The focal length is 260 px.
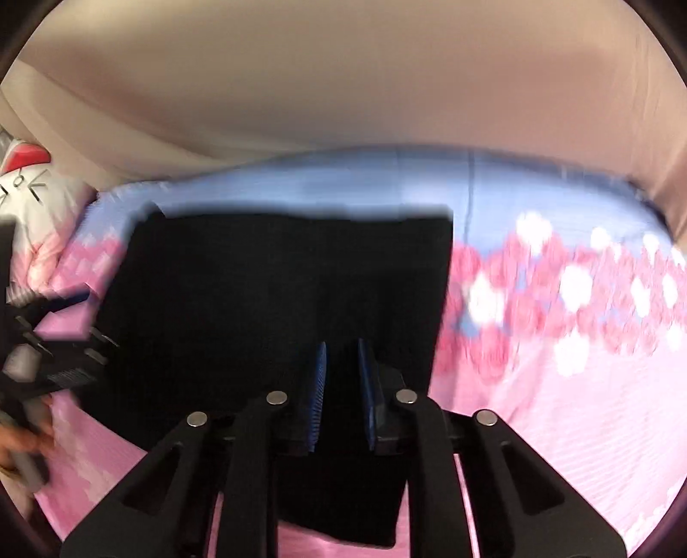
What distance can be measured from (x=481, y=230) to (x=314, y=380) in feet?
0.53

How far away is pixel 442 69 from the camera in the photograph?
11.0 centimetres

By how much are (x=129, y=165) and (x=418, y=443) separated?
1.601 feet

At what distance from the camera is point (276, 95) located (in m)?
0.15

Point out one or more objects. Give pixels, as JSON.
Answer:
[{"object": "pants", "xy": [279, 301]}]

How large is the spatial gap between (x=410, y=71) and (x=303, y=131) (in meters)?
0.12

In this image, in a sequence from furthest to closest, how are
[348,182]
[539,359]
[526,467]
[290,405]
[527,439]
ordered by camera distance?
[348,182]
[539,359]
[527,439]
[290,405]
[526,467]

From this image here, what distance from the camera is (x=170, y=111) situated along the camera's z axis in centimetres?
16.9

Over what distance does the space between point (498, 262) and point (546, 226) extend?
0.07 m

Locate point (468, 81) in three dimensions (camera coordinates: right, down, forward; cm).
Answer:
(7.7, -12.2, 11.4)

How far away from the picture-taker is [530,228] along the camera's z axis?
0.17 metres

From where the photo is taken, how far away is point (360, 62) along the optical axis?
0.382 ft

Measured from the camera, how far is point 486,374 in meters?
0.13

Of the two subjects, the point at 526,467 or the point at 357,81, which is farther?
the point at 357,81

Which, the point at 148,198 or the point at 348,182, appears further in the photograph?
the point at 148,198

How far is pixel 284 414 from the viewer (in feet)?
0.24

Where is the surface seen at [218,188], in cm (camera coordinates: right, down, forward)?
(-14.8, -11.0, 27.8)

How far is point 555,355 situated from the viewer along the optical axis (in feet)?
0.40
